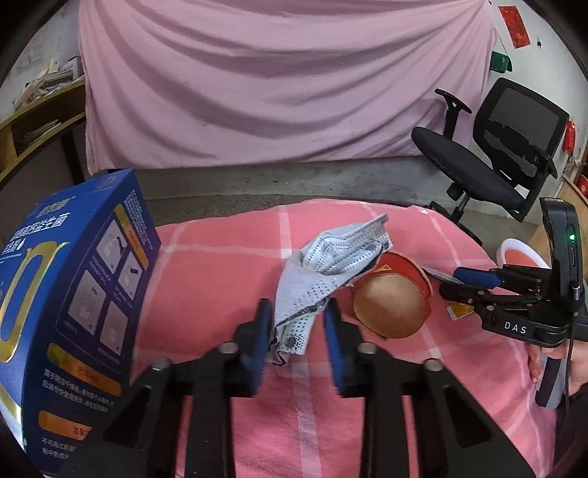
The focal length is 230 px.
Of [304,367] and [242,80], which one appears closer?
[304,367]

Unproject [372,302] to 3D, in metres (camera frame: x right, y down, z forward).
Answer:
(0.049, 0.034, 0.134)

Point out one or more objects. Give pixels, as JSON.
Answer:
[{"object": "crumpled white wrapper", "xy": [323, 272]}]

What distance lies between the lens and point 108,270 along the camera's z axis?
0.301 ft

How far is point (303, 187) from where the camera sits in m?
1.10

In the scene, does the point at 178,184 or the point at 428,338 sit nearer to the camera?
the point at 428,338

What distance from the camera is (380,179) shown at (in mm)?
1108

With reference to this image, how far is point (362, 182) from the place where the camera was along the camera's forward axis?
1.11m

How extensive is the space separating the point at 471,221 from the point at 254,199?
57.34 inches

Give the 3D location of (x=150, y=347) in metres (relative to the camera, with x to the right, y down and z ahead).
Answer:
(-0.090, 0.062, 0.109)

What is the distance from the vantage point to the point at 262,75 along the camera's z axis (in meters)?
0.63

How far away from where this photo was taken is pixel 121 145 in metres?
0.64

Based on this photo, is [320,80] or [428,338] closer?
[428,338]

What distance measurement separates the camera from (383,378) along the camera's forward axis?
60 millimetres

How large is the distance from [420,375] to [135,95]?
100.2 centimetres

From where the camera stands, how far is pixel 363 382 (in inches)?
2.56

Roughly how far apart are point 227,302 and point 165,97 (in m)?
0.85
